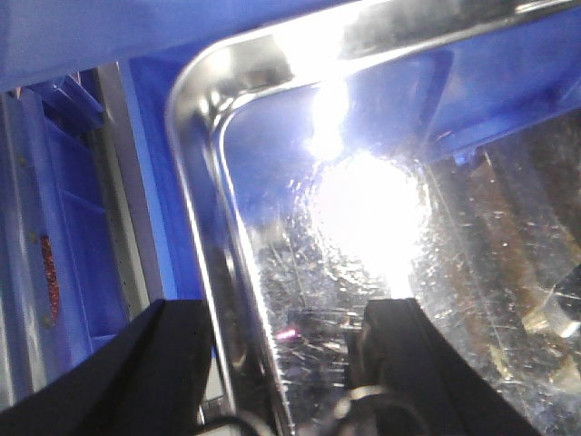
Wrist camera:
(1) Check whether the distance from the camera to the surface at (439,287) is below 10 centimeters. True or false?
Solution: False
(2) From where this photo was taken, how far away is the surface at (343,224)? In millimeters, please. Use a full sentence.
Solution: The estimated depth of the surface at (343,224) from the camera is 179 millimeters.
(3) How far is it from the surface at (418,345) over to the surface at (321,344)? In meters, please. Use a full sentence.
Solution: The surface at (321,344) lies at a distance from the surface at (418,345) of about 0.078 meters.
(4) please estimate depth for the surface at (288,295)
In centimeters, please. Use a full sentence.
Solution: The surface at (288,295) sits 16.9 centimeters from the camera.
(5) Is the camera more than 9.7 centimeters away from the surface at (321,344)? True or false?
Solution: True
